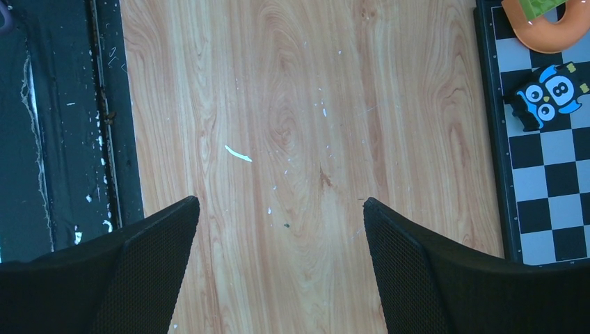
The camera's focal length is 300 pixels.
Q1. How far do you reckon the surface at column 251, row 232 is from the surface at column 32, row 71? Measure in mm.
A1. 294 mm or so.

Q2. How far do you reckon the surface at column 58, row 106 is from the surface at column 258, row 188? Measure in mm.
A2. 236 mm or so.

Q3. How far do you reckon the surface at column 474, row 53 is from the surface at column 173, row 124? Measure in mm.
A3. 352 mm or so.

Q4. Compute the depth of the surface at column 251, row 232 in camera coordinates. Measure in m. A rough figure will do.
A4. About 0.33 m.

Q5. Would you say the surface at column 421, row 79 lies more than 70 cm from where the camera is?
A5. No.

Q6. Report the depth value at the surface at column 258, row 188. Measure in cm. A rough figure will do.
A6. 33 cm, roughly.

